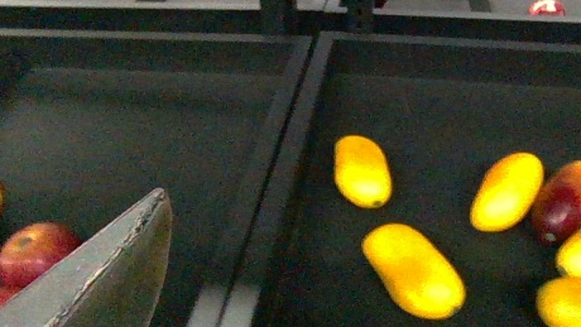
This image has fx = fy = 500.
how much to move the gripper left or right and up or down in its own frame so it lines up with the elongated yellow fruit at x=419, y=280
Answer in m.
right: 0.073 meters, then down: 0.324 meters
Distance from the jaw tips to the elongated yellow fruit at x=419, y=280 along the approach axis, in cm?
25.4 centimeters
